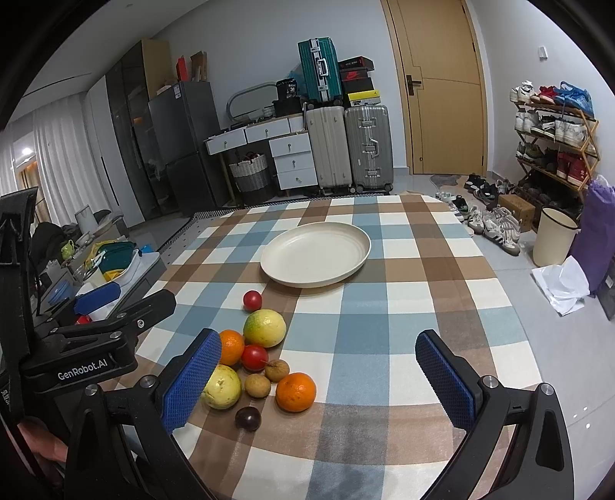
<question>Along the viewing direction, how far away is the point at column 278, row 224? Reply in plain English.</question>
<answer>The estimated depth of the point at column 278, row 224 from the camera is 0.6 m.</answer>
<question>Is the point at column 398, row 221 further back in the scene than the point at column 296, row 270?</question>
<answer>Yes.</answer>
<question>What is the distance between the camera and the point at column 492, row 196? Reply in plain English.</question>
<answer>In this image, the depth of the point at column 492, row 196 is roughly 1.4 m.</answer>
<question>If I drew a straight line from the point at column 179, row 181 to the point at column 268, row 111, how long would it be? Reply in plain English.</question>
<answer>The real-world distance between the point at column 179, row 181 and the point at column 268, row 111 is approximately 1.2 m.</answer>
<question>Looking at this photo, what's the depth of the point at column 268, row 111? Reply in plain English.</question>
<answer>The point at column 268, row 111 sits 1.8 m from the camera.</answer>
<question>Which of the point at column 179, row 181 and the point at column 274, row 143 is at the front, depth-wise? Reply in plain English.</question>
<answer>Between the point at column 179, row 181 and the point at column 274, row 143, the one that comes first in depth is the point at column 274, row 143.</answer>
